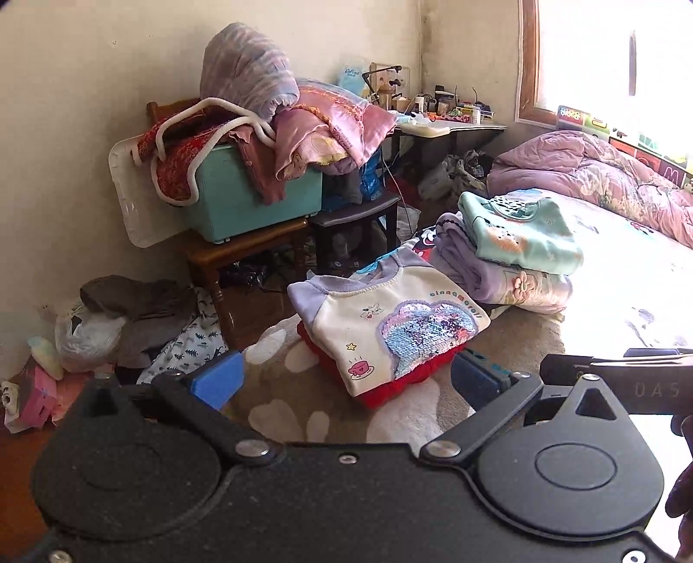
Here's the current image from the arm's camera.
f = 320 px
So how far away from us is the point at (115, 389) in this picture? 7.2 centimeters.
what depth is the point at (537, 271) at 46.5 centimeters.
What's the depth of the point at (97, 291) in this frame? 90.5 centimeters.
